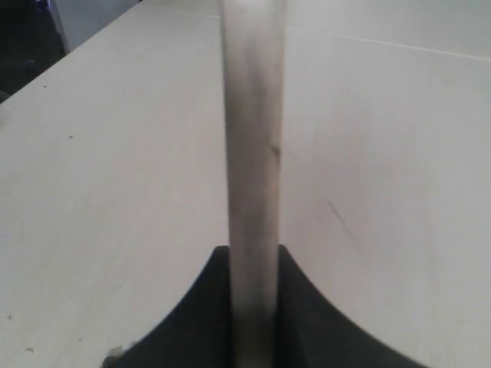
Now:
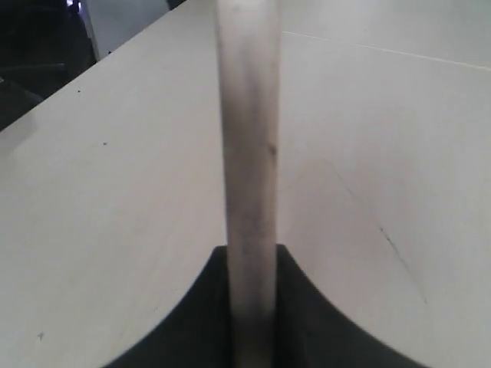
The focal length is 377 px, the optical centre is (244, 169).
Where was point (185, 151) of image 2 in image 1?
[151, 142]
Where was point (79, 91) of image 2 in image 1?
[45, 86]
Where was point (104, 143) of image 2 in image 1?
[70, 136]
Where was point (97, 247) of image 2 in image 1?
[64, 234]
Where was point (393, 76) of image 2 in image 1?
[352, 67]
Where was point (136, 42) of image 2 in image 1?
[103, 36]
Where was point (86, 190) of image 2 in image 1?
[53, 182]
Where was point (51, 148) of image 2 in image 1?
[18, 142]
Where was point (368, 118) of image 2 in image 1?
[327, 107]
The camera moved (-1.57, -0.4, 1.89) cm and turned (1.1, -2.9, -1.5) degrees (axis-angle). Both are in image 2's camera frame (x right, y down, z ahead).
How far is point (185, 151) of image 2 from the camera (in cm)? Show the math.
Match in image 1: (151, 142)
Lens distortion: small
With the camera's turn undone = (151, 142) rotated by (-1.1, 2.9, 1.5) degrees = (172, 147)
Parallax in x = 172 − 185 = -13 px
Pixels from centre = 172 − 244 = -72 px
Depth = (focal length × move right − pixels from centre × move ahead) / parallax = (377 × (-1.57) − (-72) × 1.89) / (-13) = (-591.89 − (-136.08)) / (-13) = -455.81 / (-13) = 35.1 cm
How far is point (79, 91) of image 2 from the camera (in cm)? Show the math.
Match in image 1: (45, 86)
Lens distortion: small
With the camera's turn undone = (45, 86) rotated by (-1.1, 2.9, 1.5) degrees = (72, 91)
Parallax in x = 72 − 79 = -7 px, too small to triangulate
Estimated depth ≈ 41.1 cm
